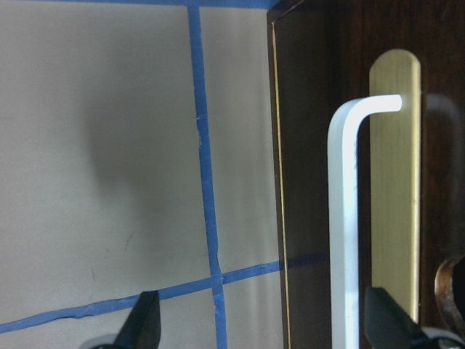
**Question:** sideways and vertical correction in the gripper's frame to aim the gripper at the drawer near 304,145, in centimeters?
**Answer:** To center the drawer near 304,145 on the tool axis, the gripper moves 4.0 cm to the right and 6.9 cm up.

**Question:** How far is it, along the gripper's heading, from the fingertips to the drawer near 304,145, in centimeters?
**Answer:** 10.5 cm from the fingertips.

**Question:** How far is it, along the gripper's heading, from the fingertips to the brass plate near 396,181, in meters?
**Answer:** Around 0.006 m forward.

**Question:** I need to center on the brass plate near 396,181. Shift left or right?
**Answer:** My answer: right.

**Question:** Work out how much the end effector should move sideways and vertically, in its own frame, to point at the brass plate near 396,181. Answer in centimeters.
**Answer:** The sideways and vertical offset from the gripper's axis to the brass plate near 396,181 is 6.4 cm to the right and 5.5 cm up.

